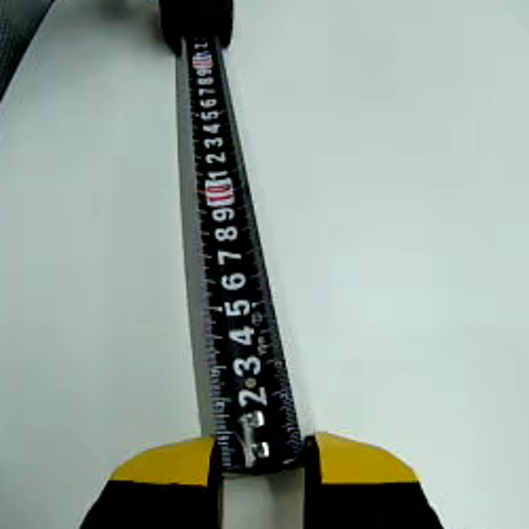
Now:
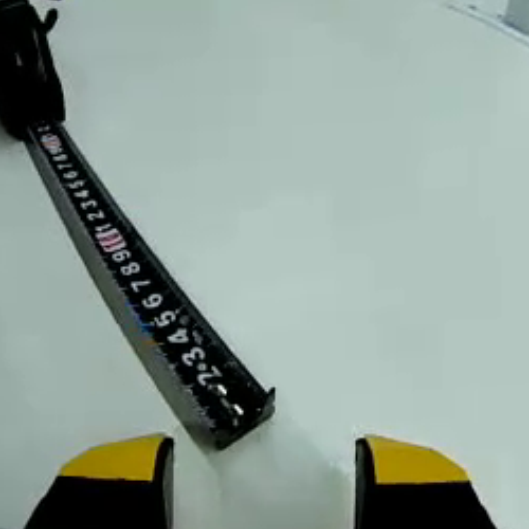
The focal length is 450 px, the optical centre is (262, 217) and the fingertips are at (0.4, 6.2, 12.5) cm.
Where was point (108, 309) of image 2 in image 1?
[183, 266]
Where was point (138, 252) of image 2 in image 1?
[242, 217]
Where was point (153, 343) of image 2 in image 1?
[209, 332]
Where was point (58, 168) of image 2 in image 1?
[198, 92]
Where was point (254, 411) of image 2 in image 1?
[280, 460]
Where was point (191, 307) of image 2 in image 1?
[269, 306]
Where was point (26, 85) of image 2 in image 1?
out of view
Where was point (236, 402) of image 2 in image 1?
[266, 441]
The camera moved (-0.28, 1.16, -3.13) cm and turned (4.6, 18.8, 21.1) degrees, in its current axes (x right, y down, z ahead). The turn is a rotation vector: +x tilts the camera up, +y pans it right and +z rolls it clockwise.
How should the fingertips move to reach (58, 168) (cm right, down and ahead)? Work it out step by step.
Same point in image 1: (198, 92)
Lens distortion: too large to triangulate
Estimated depth: about 23.0 cm
Right of the camera: about -11.3 cm
Down from the camera: about -2.7 cm
Offset = (right, down, depth) - fingertips = (-11.3, -2.7, 23.0) - (0.4, 6.2, 12.5) = (-11.7, -8.9, 10.5) cm
Between the fingers? no
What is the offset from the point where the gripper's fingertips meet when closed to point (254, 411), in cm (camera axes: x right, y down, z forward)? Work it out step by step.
Same point in image 1: (280, 460)
Lens distortion: noticeable, but triangulation still works here
With the camera's turn undone = (280, 460) rotated by (-4.6, -18.8, -21.1) degrees = (230, 514)
Disparity in y = 514 - 411 = 103 px
Pixels from centre = 514 - 217 = 297 px
Depth = (focal length * move down - pixels from centre * move ahead) / disparity = (450 * 1.16 - 297 * (-3.13)) / 103 = (522 - (-929.61)) / 103 = 1451.61 / 103 = 14.1 cm
Right of the camera: about -0.3 cm
Down from the camera: about 6.5 cm
Offset = (right, down, depth) - fingertips = (-0.3, 6.5, 14.1) - (0.4, 6.2, 12.5) = (-0.7, 0.3, 1.6) cm
Between the fingers? no
